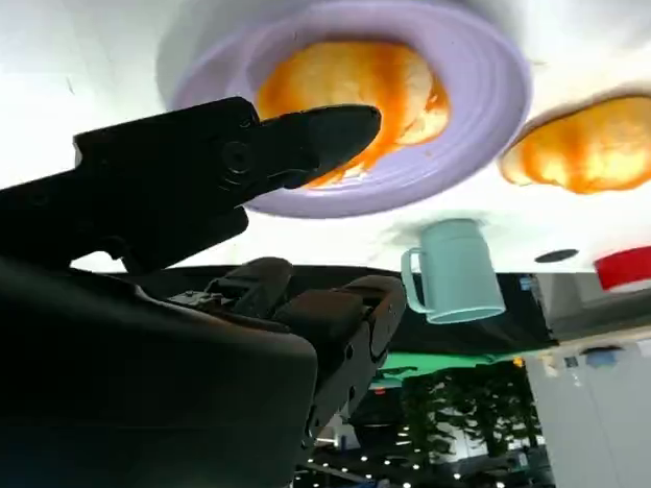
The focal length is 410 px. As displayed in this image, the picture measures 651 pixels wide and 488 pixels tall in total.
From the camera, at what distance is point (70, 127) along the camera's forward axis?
23.1 centimetres

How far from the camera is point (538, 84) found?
0.236 metres

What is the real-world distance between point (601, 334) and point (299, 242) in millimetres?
1768

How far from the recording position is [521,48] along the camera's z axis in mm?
210

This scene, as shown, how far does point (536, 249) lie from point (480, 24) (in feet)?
1.490

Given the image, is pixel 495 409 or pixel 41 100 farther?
pixel 495 409

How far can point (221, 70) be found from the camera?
18.5cm

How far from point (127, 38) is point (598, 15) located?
0.714 ft

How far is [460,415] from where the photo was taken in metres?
3.923

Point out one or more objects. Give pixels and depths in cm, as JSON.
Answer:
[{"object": "plate", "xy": [485, 103], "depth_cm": 23.0}]

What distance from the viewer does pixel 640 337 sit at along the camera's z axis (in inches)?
63.70

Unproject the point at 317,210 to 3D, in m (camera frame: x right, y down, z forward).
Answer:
(-0.006, -0.025, 0.305)

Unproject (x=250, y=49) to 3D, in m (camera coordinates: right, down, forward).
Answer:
(-0.033, -0.086, 0.180)

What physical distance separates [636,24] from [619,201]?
0.867ft

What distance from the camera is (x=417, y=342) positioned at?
895 mm

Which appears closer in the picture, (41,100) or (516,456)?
(41,100)

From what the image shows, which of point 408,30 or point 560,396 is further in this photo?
point 560,396

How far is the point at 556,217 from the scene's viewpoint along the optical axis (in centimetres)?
43.9
